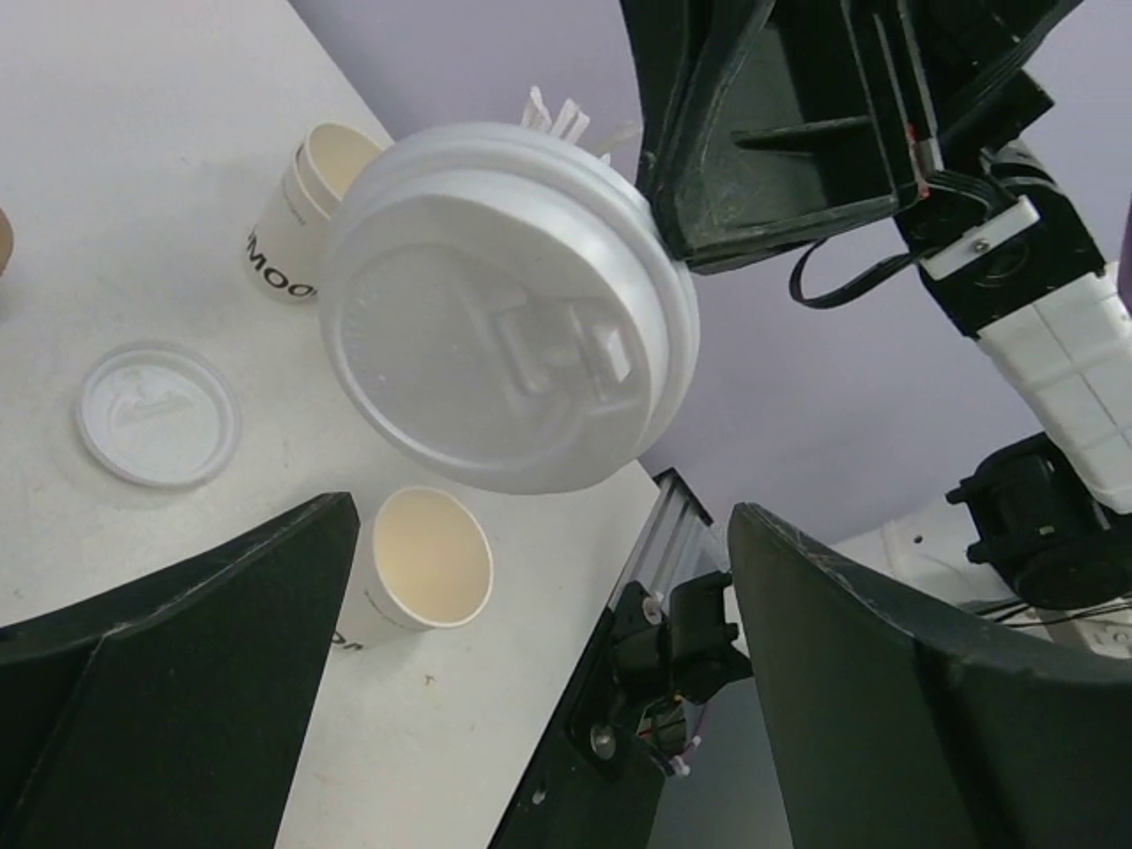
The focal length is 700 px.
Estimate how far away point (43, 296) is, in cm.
42.1
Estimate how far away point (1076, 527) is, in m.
0.397
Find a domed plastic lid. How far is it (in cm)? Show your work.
Pixel: (506, 336)
Endpoints: (340, 205), (673, 413)
Span in pixels = √((673 − 340)² + (413 − 205)²) = 393 px
Actual span ≈ 8.3 cm
Depth = focal length × actual span / span in pixels = 700 × 8.3 / 393 = 14.8 cm
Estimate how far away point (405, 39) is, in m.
0.751
